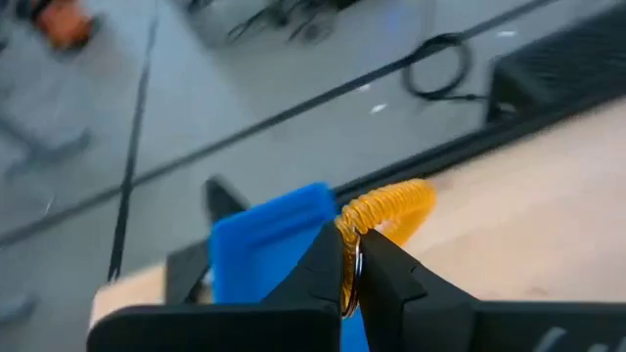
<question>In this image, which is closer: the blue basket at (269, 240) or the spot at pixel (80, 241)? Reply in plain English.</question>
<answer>Of the blue basket at (269, 240) and the spot at pixel (80, 241), the one in front from the camera's view is the blue basket at (269, 240).</answer>
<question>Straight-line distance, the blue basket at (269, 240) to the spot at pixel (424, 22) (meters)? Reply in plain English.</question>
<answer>The straight-line distance between the blue basket at (269, 240) and the spot at pixel (424, 22) is 1.83 metres.</answer>
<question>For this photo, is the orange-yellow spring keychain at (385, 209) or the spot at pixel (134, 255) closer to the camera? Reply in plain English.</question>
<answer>Out of the orange-yellow spring keychain at (385, 209) and the spot at pixel (134, 255), closest to the camera is the orange-yellow spring keychain at (385, 209).</answer>
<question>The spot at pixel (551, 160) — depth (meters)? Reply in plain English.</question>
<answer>The spot at pixel (551, 160) has a depth from the camera of 0.28 metres.</answer>
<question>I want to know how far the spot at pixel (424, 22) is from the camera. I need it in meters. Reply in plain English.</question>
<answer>The spot at pixel (424, 22) is at a depth of 1.74 metres.</answer>
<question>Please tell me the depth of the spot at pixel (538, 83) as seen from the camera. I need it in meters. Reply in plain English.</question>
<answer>Along the camera's viewing axis, the spot at pixel (538, 83) is 0.63 metres out.</answer>
